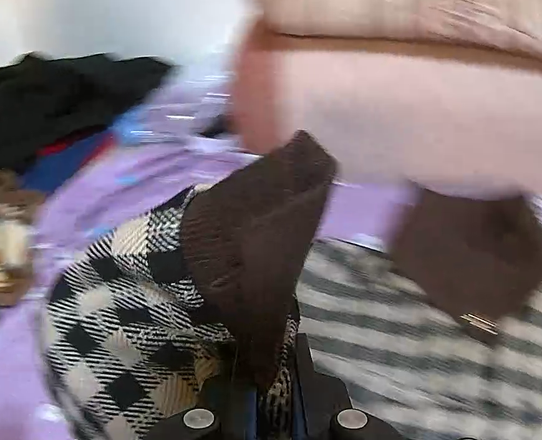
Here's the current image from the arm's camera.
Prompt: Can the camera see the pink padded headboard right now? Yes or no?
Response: yes

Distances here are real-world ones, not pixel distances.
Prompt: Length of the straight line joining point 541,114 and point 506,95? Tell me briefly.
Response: They're about 5 centimeters apart.

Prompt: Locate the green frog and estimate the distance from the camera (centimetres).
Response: I can't tell, because I don't see any green frog.

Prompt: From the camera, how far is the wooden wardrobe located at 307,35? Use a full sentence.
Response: I can't tell, because I don't see any wooden wardrobe.

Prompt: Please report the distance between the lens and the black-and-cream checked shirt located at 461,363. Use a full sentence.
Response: The camera is 25 centimeters from the black-and-cream checked shirt located at 461,363.

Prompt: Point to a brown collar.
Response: 474,251

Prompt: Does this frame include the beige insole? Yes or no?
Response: no

